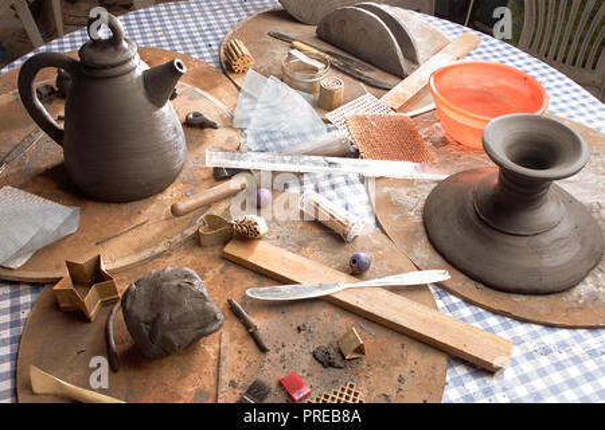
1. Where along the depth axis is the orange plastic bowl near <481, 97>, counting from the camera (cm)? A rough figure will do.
Roughly 110 cm.
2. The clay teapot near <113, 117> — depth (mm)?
Roughly 887 mm.
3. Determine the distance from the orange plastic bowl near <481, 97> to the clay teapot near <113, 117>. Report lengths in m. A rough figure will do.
Roughly 0.49 m.
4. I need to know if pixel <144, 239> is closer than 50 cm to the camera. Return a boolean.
False
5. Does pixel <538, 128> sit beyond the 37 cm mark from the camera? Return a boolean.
True
